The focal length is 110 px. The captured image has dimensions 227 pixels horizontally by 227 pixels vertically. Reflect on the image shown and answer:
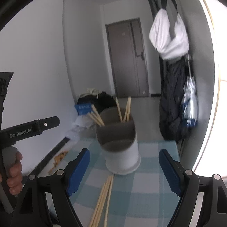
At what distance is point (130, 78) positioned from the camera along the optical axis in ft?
8.21

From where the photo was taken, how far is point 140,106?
1988 mm

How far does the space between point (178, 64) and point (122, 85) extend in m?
2.28

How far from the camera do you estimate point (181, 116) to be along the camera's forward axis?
421 millimetres

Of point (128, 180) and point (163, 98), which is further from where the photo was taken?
point (163, 98)

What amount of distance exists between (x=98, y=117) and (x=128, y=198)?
0.802 feet

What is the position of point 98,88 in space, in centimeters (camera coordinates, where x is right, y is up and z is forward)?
(-31.3, 50.6, 212.6)

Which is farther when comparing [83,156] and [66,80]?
[66,80]

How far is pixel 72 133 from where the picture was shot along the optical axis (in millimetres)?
1232

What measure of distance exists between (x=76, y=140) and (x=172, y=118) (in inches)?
43.77

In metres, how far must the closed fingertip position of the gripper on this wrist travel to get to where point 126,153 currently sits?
0.14

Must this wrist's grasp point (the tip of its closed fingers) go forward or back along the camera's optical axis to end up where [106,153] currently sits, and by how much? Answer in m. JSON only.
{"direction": "forward", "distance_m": 0.138}

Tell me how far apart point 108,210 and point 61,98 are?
129.8cm

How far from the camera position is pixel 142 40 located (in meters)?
1.99

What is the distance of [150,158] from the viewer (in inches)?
13.03

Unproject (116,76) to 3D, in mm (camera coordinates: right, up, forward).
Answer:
(67, 930, 2602)

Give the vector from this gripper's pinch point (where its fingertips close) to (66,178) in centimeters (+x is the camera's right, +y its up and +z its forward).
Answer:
(-5.4, -0.5, -5.7)

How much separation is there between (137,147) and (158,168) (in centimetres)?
10.4

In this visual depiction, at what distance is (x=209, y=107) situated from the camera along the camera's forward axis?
10.32 inches

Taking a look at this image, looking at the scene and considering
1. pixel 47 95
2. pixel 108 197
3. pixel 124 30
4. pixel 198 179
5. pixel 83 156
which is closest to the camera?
pixel 198 179

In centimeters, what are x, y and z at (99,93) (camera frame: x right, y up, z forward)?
(-19.5, 28.9, 150.8)

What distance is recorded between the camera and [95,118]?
0.31 metres

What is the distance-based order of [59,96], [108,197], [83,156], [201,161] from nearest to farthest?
[83,156]
[108,197]
[201,161]
[59,96]

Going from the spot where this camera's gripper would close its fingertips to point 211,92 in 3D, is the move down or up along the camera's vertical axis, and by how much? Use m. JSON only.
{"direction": "up", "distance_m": 0.123}

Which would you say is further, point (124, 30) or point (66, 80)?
point (124, 30)

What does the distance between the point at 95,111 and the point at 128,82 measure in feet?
7.91

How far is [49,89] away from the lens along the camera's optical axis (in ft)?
3.47
